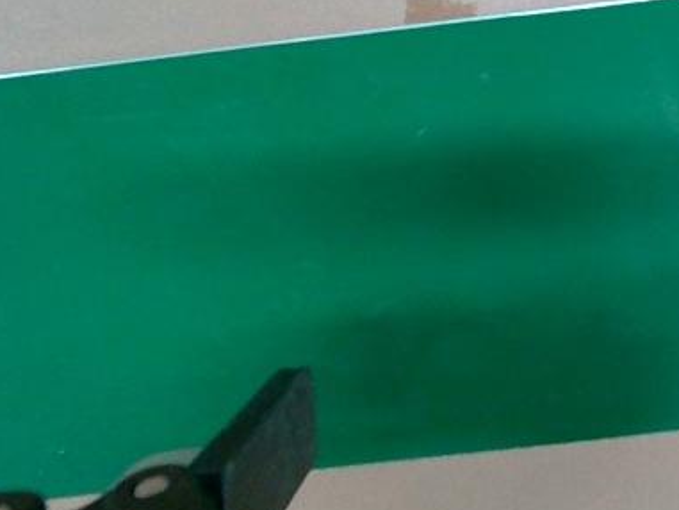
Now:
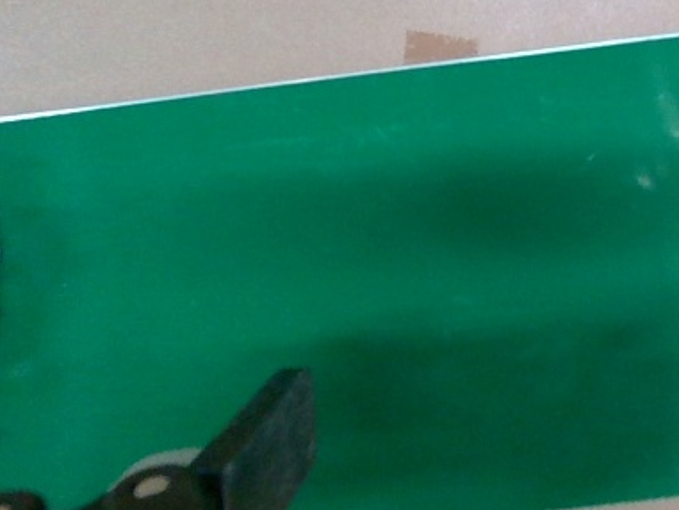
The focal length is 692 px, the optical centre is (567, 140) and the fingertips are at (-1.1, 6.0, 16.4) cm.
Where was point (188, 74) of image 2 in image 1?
[197, 35]
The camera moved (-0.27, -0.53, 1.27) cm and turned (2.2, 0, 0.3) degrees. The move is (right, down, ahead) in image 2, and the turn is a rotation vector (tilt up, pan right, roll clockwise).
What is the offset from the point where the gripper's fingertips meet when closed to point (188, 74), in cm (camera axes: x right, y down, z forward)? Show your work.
Same point in image 1: (197, 35)
Lens distortion: small
Without the rotation = (197, 35) rotated by (-2.2, 0, -0.3) degrees = (198, 64)
Shift in x = 198 - 188 = 10 px
Pixels from centre = 198 - 567 = -369 px
Depth = (focal length * move right - pixels from centre * move ahead) / shift = (692 * (-0.27) - (-369) * 1.27) / 10 = (-186.84 - (-468.63)) / 10 = 281.79 / 10 = 28.2 cm
Right of the camera ~ -15.6 cm
Down from the camera ~ -2.7 cm
From the fingertips = (right, down, depth) - fingertips = (-15.6, -2.7, 28.2) - (-1.1, 6.0, 16.4) = (-14.5, -8.7, 11.8) cm
Is that point where the fingertips would close? no
